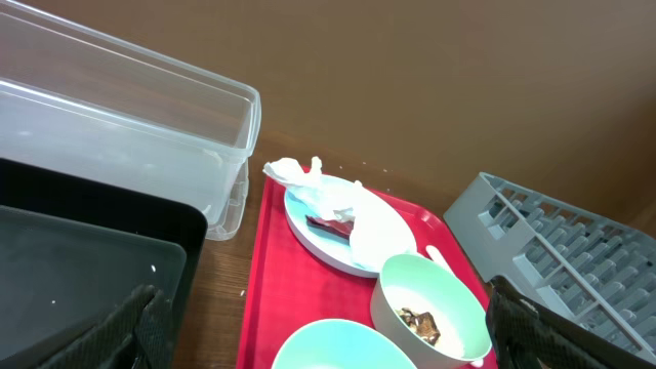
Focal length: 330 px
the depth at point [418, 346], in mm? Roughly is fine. 273
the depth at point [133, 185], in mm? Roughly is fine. 291
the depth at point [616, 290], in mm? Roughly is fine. 490
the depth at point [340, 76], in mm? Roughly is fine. 561
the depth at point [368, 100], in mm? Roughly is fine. 592
